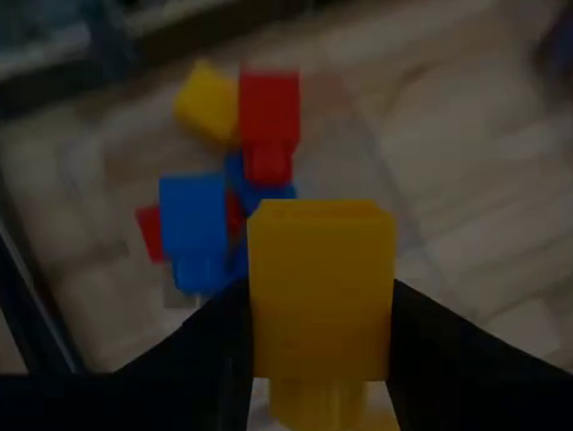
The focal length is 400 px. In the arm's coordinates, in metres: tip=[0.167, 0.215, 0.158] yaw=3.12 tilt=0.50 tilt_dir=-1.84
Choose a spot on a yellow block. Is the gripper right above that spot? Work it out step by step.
Yellow block: pixel (321, 292)
Spot straight below the gripper: (321, 297)
Offset right in the picture ≈ -0.004 m
Offset up in the picture ≈ 0.002 m
Picture right, in the arm's axes = (cos(yaw), sin(yaw)) = (cos(3.12), sin(3.12)) = (-1.000, 0.022)
Picture up, in the arm's axes = (-sin(yaw), cos(yaw)) = (-0.022, -1.000)
Move = offset right * picture right + offset up * picture up = -0.004 * (-1.000, 0.022) + 0.002 * (-0.022, -1.000) = (0.004, -0.002) m
Target = tip + move = (0.167, 0.215) + (0.004, -0.002) = (0.171, 0.213) m
Distance to move = sqrt(0.004^2 + (-0.002)^2) = 0.004 m
Lined up (within 0.02 m)? 0.004 < 0.02, so yes
